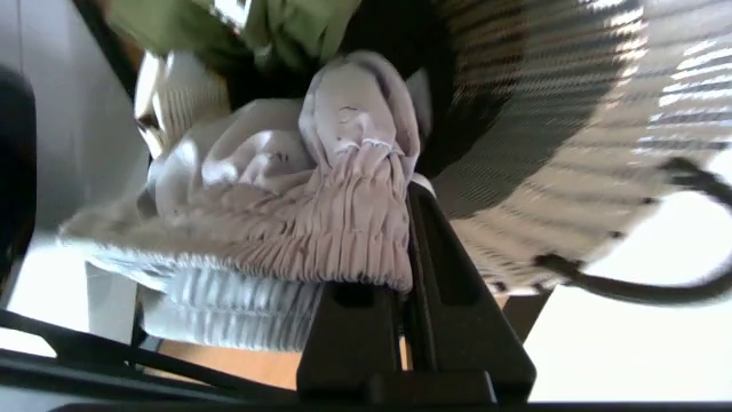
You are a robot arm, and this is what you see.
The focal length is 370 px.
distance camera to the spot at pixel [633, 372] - 620 mm
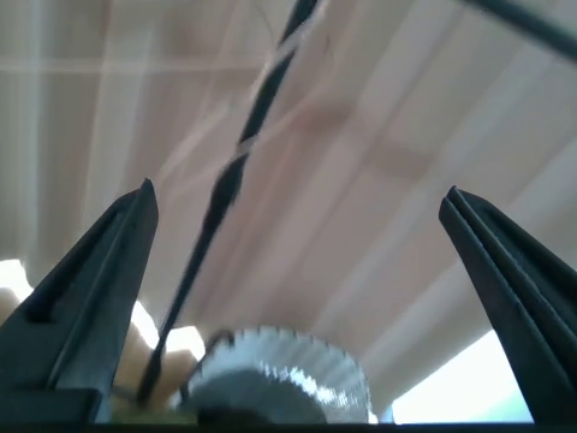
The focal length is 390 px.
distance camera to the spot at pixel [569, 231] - 806 mm
